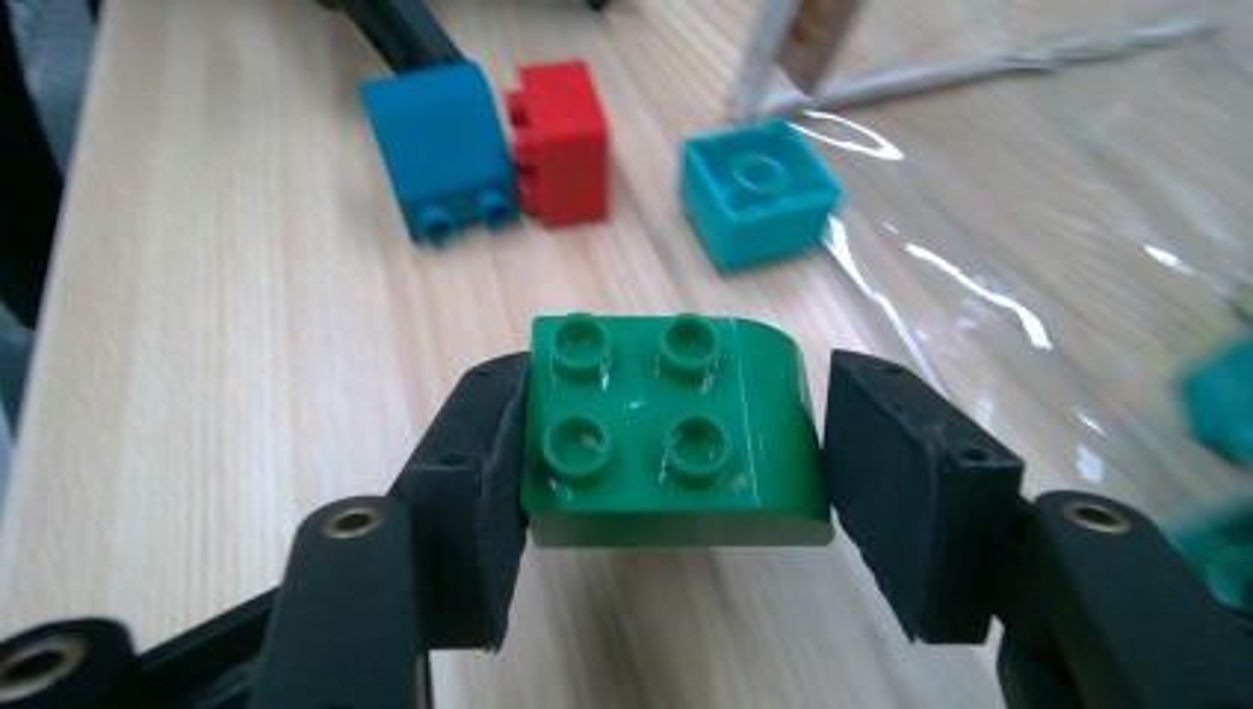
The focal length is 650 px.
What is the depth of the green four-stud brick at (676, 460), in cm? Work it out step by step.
Actual size ~ 3.2 cm
Endpoints: (676, 314), (676, 545)
Apparent size = 545 - 314 = 231 px
Depth = focal length * actual size / apparent size = 650 * 3.2 / 231 = 9.0 cm
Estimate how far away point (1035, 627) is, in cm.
6.3
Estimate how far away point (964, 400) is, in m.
0.154
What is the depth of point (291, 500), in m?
0.136
